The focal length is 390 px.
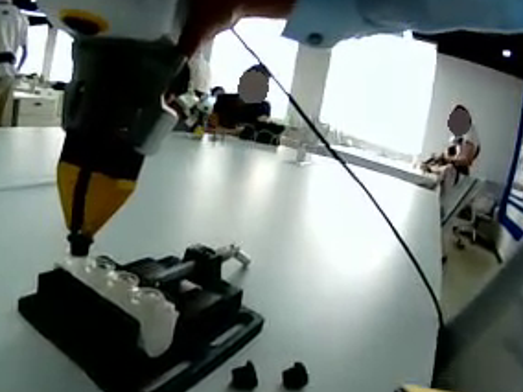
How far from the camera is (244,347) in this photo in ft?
0.91

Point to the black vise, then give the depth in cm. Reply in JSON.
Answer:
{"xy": [129, 350], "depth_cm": 19.6}

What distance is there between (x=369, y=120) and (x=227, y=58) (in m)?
2.33

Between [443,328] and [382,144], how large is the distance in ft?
16.66

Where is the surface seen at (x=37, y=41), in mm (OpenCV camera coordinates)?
(-3415, -2566, 5073)

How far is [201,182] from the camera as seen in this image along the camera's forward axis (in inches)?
31.32

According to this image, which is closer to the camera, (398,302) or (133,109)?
(133,109)

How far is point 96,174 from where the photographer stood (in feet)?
0.76

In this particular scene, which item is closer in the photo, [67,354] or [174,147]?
[67,354]

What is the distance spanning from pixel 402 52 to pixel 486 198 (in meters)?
2.24

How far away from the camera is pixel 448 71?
4784 mm

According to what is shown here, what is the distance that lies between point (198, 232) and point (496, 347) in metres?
0.38

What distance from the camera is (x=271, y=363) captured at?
0.873 feet

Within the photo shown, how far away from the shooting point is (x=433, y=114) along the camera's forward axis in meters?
4.92

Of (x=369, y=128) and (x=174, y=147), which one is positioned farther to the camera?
(x=369, y=128)

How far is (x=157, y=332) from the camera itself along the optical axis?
0.678 ft

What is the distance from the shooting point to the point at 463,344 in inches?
13.25

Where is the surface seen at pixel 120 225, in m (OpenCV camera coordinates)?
(-0.174, 0.036, 0.456)
